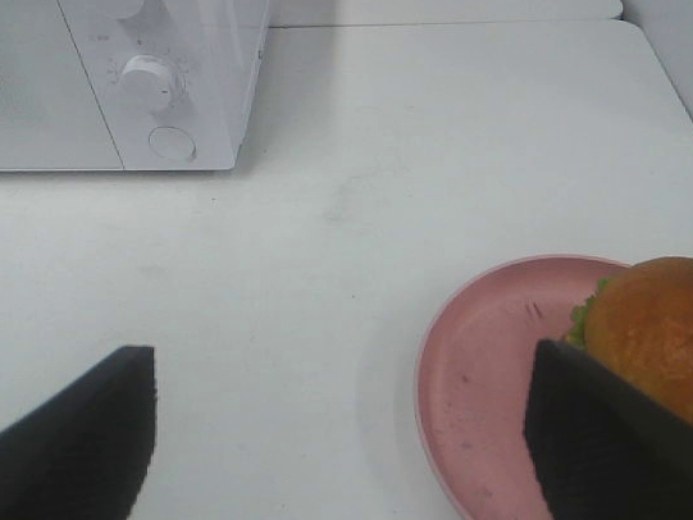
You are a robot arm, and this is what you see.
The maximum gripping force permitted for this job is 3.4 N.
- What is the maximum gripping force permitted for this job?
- The maximum gripping force permitted for this job is 3.4 N.
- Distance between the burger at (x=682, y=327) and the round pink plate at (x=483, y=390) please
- 127 millimeters
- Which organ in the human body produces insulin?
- The pancreas
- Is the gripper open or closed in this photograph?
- It is open.
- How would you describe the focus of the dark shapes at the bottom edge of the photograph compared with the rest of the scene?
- The dark shapes at the bottom edge are blurred, whereas the rest of the scene is noticeably sharper.
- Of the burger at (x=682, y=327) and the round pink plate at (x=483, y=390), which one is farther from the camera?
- The round pink plate
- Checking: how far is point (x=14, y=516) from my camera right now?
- 71 millimeters
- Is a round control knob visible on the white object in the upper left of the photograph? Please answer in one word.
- Yes
